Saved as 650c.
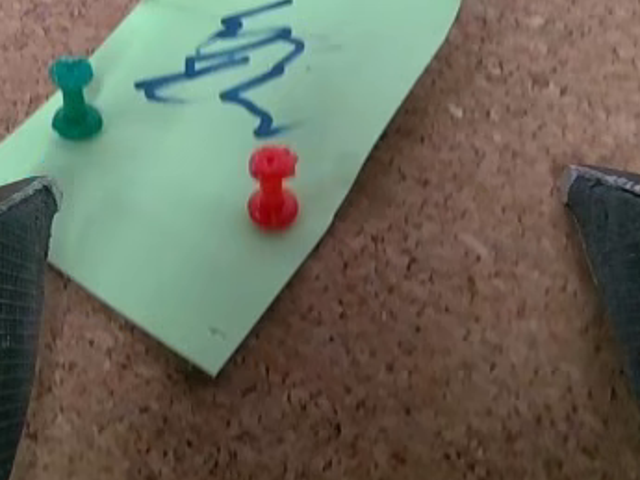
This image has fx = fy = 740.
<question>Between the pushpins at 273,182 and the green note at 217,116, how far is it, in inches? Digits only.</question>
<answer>0.8</answer>
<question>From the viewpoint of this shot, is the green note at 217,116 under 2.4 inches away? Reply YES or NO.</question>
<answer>NO</answer>
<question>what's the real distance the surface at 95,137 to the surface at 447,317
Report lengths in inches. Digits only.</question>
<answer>2.4</answer>
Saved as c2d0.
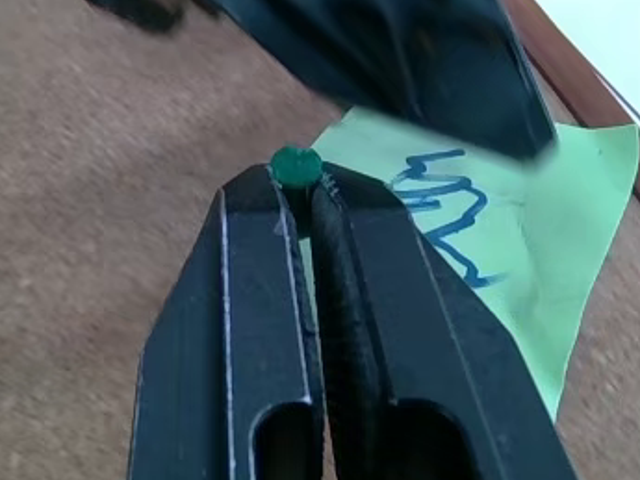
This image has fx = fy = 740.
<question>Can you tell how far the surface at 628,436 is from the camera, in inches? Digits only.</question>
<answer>8.3</answer>
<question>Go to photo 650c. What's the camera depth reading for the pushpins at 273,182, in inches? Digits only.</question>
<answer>4.1</answer>
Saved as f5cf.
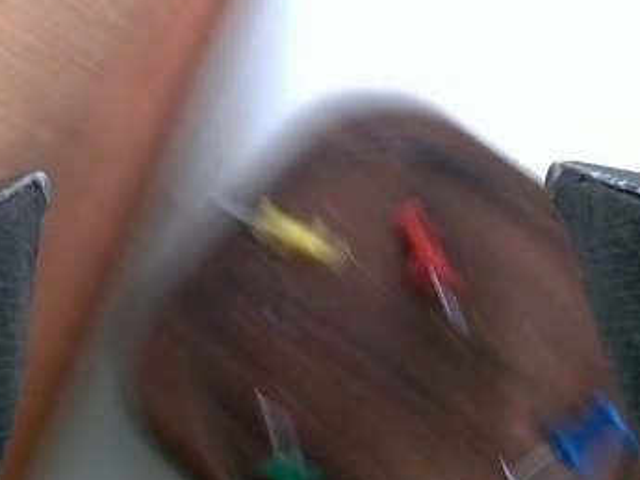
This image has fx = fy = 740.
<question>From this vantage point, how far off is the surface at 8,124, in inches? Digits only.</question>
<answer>5.9</answer>
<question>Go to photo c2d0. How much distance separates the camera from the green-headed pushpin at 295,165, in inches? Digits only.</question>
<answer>3.7</answer>
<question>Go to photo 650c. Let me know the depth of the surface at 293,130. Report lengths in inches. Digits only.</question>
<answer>4.6</answer>
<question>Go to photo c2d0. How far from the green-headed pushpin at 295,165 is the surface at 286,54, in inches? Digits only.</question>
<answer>1.1</answer>
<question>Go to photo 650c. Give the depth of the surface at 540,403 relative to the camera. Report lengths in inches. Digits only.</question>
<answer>4.1</answer>
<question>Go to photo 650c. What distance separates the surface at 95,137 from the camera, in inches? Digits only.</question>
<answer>4.5</answer>
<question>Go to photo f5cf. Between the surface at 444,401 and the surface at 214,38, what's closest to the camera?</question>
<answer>surface at 444,401</answer>
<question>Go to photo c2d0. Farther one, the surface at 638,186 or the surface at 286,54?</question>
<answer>surface at 638,186</answer>
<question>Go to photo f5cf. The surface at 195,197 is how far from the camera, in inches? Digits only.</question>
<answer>6.0</answer>
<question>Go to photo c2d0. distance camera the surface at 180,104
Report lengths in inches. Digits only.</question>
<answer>8.8</answer>
